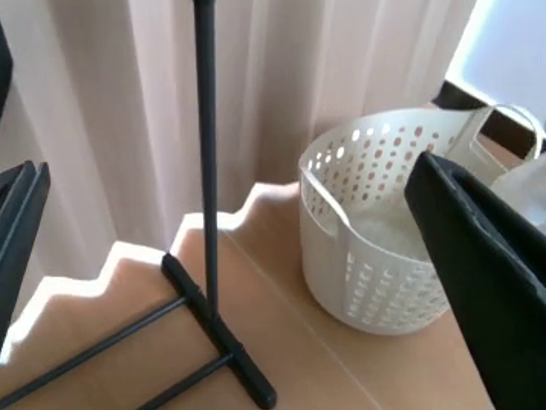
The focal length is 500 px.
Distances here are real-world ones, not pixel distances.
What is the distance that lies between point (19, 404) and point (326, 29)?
978mm

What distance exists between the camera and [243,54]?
0.95 meters

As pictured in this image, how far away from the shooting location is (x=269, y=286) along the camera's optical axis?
116.8 centimetres

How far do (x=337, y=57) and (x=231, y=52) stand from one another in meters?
0.31

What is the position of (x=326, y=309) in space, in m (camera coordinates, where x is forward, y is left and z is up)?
(1.114, -0.109, -0.224)

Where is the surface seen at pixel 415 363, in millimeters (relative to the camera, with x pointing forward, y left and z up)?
(1077, -281, -320)

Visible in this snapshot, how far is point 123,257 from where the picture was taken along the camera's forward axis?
46.39 inches

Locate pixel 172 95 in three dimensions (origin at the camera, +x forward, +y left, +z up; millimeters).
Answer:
(965, 199, 216)

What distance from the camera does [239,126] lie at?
3.522 feet

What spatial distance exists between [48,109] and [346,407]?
0.78 metres

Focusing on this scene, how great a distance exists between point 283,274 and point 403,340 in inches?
11.25

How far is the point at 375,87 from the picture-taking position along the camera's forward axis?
1.36m

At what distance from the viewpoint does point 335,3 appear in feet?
3.38

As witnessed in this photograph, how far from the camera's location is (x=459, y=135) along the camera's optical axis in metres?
1.09

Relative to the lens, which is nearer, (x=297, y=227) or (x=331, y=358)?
(x=331, y=358)

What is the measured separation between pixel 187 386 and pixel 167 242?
33.5 cm

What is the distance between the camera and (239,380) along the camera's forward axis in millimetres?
1016

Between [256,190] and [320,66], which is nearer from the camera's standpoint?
[320,66]

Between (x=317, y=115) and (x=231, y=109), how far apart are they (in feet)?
0.96

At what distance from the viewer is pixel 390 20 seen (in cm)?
119.3
